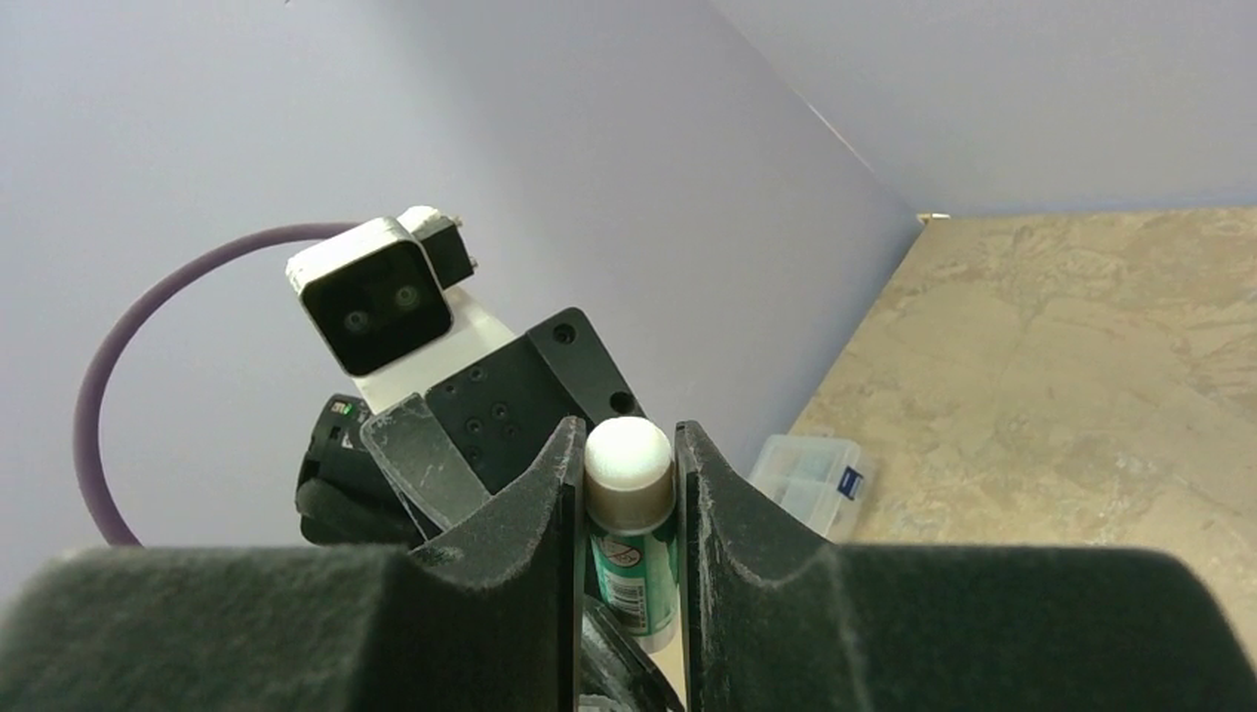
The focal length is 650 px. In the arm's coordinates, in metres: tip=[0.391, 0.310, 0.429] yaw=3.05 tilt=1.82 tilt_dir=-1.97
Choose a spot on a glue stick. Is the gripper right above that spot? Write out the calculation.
Glue stick: pixel (630, 473)
Spot straight below the gripper: below the image
Error right in the image ≈ 0.012 m
Error up in the image ≈ -0.021 m, ignoring height (the point only appears above the landing spot because of the viewpoint)
Image right, in the arm's axes = (cos(yaw), sin(yaw)) = (cos(3.05), sin(3.05)) = (-0.996, 0.091)
Image up, in the arm's axes = (-sin(yaw), cos(yaw)) = (-0.091, -0.996)
Move = error right × image right + error up × image up = 0.012 × (-0.996, 0.091) + (-0.021) × (-0.091, -0.996) = (-0.010, 0.022) m
Goal = tip + move = (0.391, 0.310) + (-0.010, 0.022) = (0.381, 0.332) m
Distance to move = √((-0.010)² + 0.022²) = 0.024 m
Lined up (within 0.02 m)? 0.024 ≥ 0.02, so no
